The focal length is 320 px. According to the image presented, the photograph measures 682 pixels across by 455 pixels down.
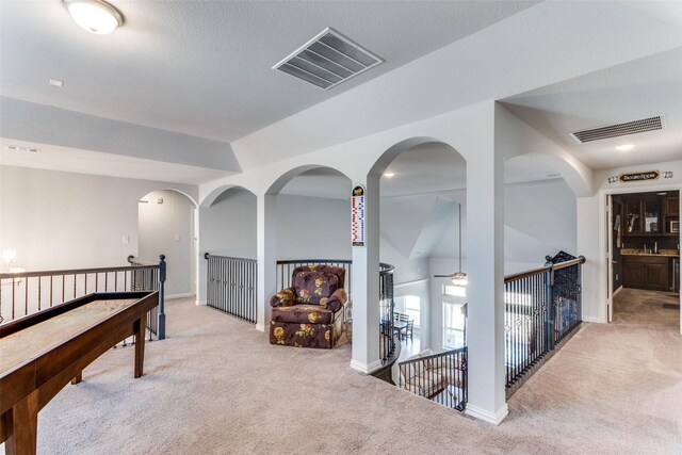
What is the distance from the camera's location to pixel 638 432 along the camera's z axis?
233 cm

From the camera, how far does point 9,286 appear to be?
4668 mm

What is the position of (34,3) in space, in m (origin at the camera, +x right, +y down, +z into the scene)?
(-1.73, -1.26, 1.83)

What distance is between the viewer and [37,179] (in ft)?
16.1

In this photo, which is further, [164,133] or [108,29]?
[164,133]

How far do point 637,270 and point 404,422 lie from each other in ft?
29.1

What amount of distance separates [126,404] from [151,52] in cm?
277

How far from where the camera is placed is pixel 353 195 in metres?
3.51

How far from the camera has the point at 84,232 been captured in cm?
529

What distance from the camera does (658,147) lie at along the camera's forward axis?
153 inches

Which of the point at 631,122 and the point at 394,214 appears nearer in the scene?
the point at 631,122

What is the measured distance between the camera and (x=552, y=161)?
154 inches

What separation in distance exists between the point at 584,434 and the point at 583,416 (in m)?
0.28

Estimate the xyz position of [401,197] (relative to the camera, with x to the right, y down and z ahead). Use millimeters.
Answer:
(1477, -732, 7938)

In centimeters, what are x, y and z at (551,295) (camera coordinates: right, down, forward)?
(266, 86, 408)

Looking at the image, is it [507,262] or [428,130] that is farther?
[507,262]

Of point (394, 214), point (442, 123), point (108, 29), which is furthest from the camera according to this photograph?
point (394, 214)

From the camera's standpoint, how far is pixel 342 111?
318 centimetres

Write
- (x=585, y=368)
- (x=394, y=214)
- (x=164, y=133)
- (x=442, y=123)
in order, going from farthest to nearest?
(x=394, y=214) > (x=164, y=133) > (x=585, y=368) > (x=442, y=123)

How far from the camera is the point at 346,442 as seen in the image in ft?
7.23

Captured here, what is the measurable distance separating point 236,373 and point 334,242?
566 cm

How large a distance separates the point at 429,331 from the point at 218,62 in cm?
1058

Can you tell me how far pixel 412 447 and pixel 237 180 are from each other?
4519 millimetres
